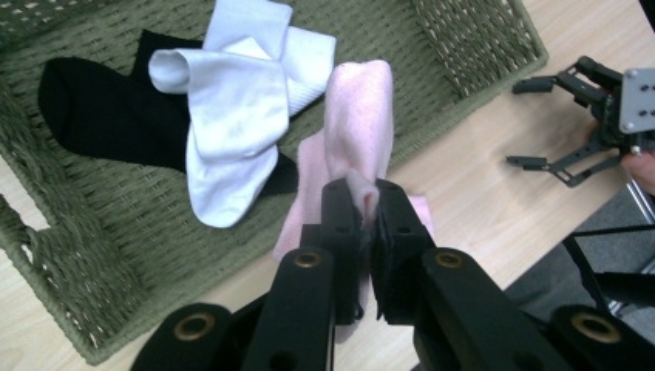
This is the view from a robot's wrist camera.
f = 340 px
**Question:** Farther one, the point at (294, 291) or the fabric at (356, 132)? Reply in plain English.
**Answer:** That's the fabric at (356, 132).

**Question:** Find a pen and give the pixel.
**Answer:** I don't see a pen.

